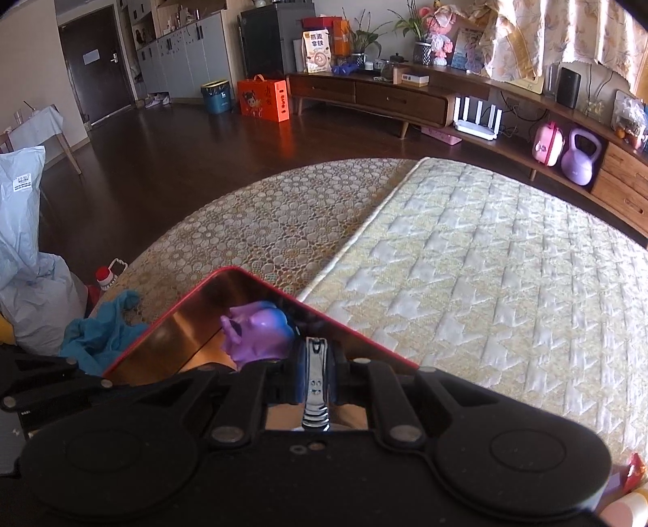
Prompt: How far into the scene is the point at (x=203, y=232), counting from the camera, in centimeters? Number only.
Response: 34.1

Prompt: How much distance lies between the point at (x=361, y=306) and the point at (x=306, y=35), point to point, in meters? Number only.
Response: 2.043

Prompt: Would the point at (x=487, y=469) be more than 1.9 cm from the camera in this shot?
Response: Yep.

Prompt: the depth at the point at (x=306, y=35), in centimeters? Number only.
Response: 151.1

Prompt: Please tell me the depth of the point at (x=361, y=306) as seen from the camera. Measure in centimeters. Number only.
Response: 24.8

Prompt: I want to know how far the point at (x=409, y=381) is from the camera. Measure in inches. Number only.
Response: 3.4

